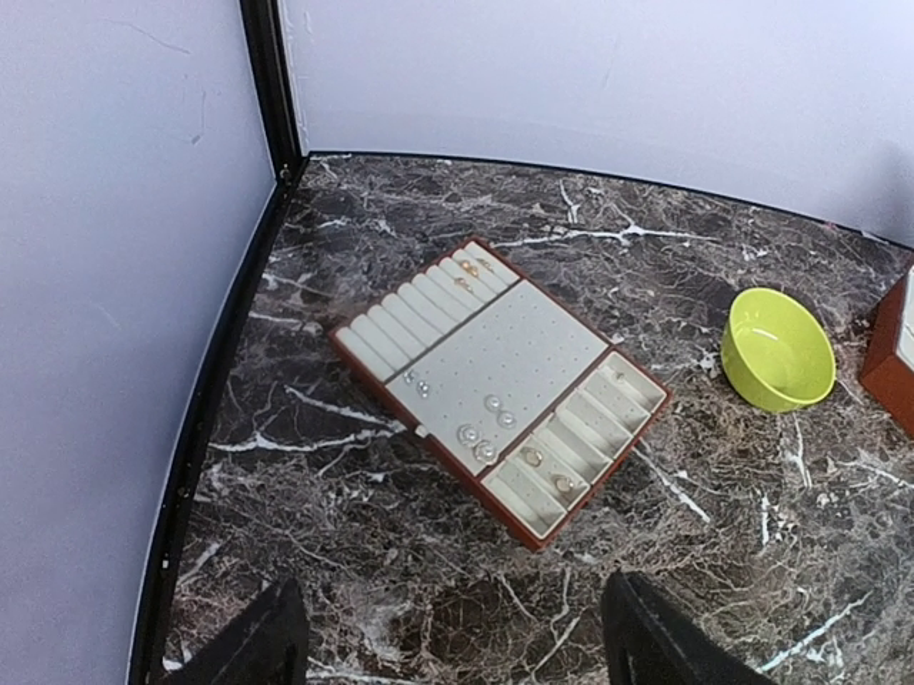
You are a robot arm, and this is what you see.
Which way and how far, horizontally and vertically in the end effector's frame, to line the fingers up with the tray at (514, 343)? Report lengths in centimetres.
4.7 centimetres to the right; 5.8 centimetres down
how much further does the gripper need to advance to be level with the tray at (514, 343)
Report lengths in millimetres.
265 millimetres
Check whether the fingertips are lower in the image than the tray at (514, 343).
yes
